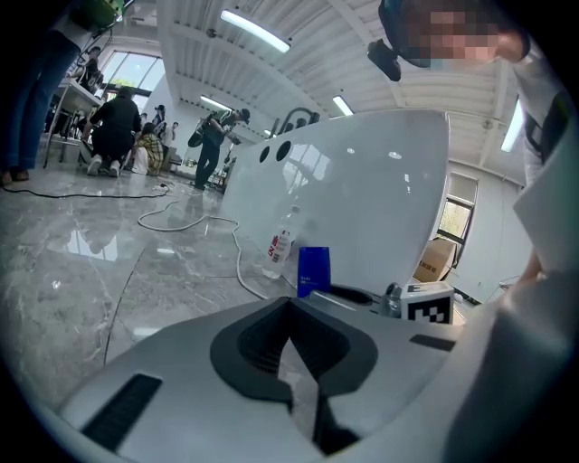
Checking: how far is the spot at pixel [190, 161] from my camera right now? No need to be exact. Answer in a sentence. The distance from the camera to the spot at pixel [190, 161] comes out to 172 inches.
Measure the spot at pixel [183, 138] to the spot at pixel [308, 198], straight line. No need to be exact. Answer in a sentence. The distance from the spot at pixel [183, 138] to the spot at pixel [308, 198] is 251 inches.
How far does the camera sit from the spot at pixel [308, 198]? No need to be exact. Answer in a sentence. The camera is separated from the spot at pixel [308, 198] by 16 inches.
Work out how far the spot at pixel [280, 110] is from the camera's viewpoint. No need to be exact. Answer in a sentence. The picture puts the spot at pixel [280, 110] at a depth of 132 inches.
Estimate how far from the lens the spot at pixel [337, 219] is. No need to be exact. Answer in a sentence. From the viewpoint of this photo, the spot at pixel [337, 219] is 13 inches away.
